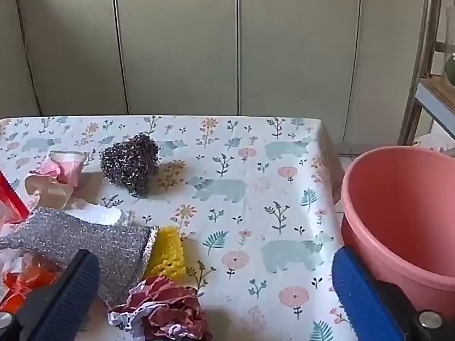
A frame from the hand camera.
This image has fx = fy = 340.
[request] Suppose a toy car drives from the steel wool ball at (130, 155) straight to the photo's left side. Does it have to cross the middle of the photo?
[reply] no
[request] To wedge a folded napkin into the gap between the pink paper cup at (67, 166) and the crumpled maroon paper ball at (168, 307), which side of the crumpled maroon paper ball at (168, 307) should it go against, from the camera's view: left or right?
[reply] left
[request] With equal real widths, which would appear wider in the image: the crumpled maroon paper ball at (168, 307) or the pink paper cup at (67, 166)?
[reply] the crumpled maroon paper ball
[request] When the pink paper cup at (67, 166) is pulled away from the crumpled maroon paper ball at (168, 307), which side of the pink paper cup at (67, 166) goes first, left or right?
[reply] left
